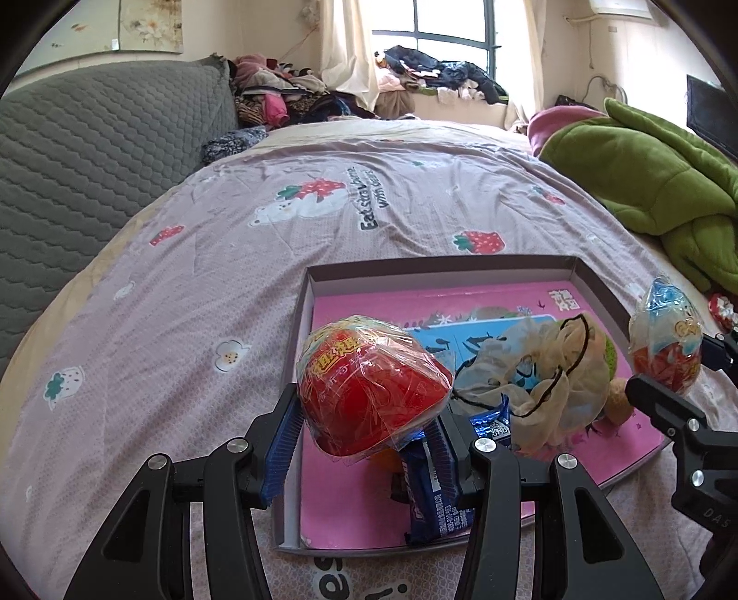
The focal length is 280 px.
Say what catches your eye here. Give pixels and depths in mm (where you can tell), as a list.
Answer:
- red wrapped egg toy (371, 397): 82 mm
- blue snack packet (434, 485)
- shallow pink-lined box (595, 286): 229 mm

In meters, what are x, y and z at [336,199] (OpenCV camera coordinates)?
(-0.044, -0.180, 0.413)

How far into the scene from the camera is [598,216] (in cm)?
38.0

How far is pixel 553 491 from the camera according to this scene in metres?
0.054

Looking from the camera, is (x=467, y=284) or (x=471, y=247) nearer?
(x=467, y=284)

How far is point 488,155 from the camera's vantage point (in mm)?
591

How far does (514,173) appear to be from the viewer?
48.7 cm

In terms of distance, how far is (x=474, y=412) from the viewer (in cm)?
15.0

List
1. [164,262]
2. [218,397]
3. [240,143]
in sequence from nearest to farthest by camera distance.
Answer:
[218,397], [164,262], [240,143]

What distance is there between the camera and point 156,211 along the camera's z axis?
475 mm

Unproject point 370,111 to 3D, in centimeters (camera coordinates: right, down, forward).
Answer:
(4.7, -156.8, 177.0)

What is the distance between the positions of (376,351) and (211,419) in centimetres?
15.2

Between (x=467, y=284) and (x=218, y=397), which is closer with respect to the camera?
(x=218, y=397)

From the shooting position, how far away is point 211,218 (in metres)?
0.404

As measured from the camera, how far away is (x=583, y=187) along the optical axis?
49.6 cm

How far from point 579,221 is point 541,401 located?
427 millimetres

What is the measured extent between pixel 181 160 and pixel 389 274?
1.000m

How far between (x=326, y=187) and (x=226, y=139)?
0.859 m
